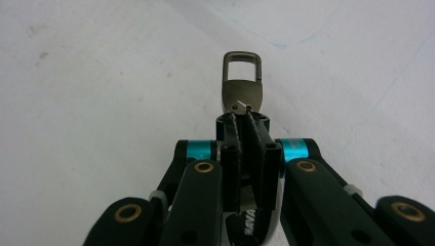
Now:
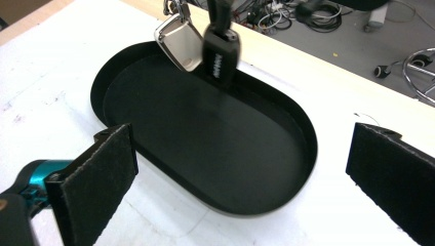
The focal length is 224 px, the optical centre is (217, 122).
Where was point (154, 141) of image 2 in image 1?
out of view
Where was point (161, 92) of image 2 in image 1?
out of view
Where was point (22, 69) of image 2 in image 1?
out of view
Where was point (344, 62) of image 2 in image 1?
out of view
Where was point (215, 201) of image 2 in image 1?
out of view
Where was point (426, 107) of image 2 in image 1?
out of view
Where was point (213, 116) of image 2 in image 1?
out of view
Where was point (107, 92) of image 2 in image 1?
out of view
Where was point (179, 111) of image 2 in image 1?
out of view
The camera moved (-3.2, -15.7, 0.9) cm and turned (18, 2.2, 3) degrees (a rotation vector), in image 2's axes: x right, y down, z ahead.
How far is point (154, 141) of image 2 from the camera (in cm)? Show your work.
Match in image 1: out of view, so can't triangulate
Depth ≈ 27.7 cm
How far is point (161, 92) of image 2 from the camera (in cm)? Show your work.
Match in image 1: out of view, so can't triangulate
Depth ≈ 31.3 cm
